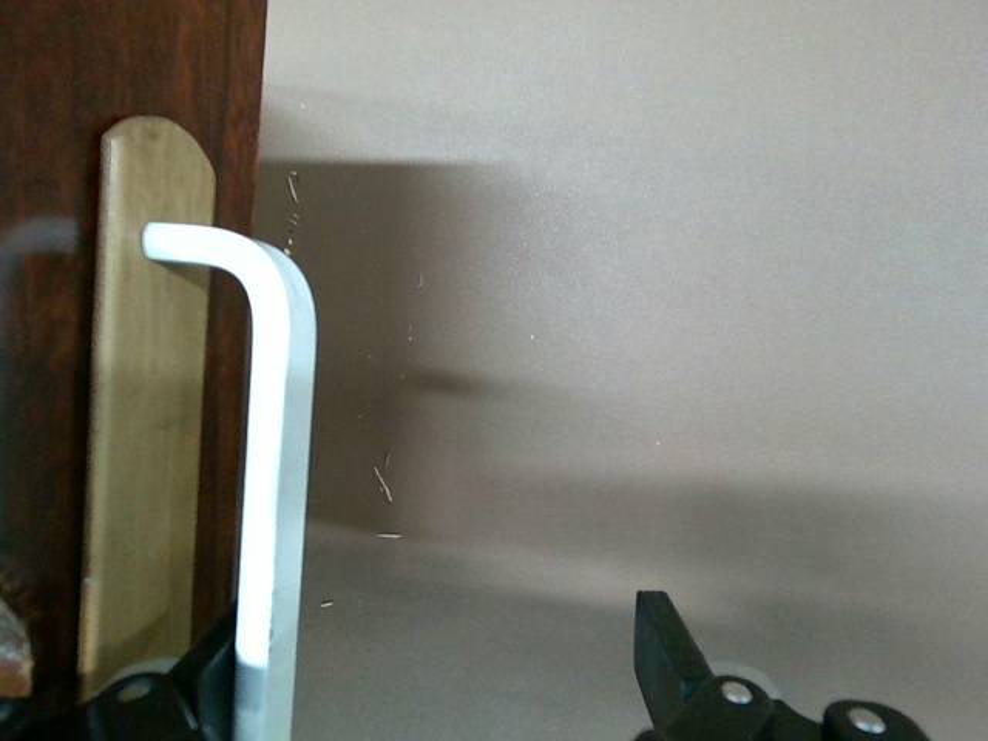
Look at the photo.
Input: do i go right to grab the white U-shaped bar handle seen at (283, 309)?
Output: No
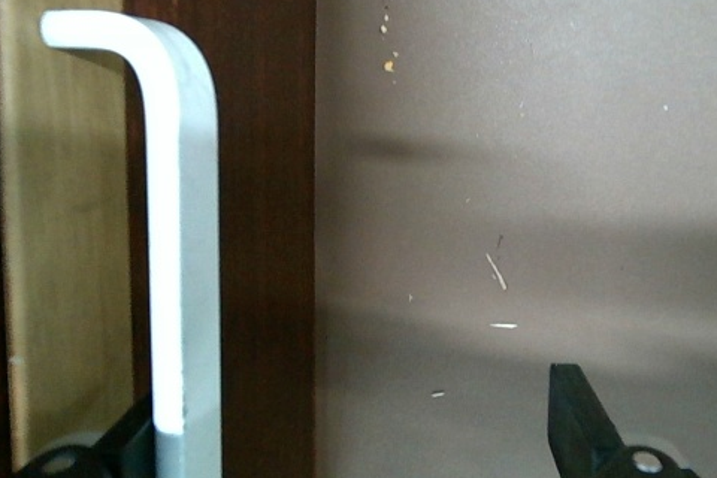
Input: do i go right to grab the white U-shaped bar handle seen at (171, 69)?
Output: No
